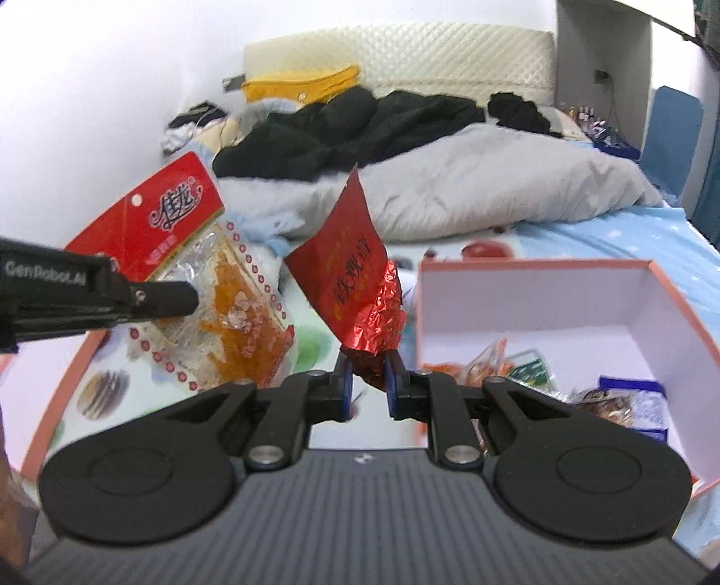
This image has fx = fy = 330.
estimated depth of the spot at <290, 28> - 1517 mm
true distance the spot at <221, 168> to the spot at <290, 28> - 1359 mm
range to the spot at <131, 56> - 1134 mm
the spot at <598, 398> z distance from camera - 261 mm
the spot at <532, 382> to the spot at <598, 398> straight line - 92 mm
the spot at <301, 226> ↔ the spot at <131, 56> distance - 1641 mm
